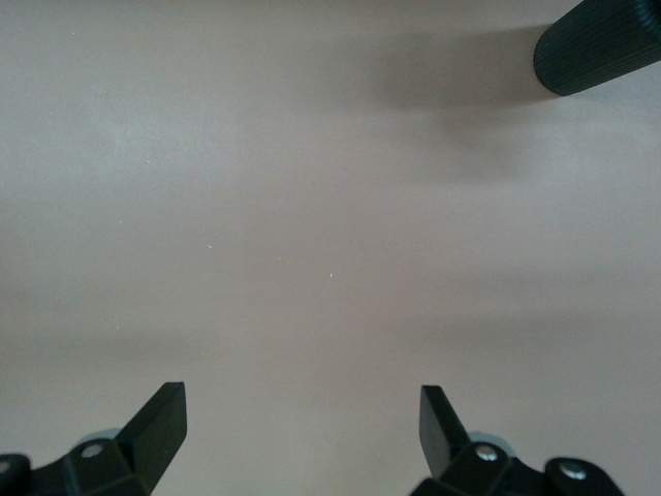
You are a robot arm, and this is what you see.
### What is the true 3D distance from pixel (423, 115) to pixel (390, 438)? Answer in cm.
48.4 cm

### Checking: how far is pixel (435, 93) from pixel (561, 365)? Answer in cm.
44.1 cm

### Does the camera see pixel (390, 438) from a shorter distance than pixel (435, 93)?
no

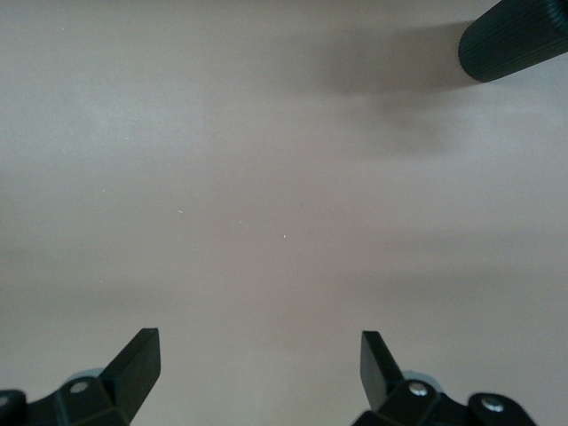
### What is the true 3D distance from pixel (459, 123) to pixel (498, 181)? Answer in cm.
11.7 cm

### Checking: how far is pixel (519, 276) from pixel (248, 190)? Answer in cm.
48.6 cm

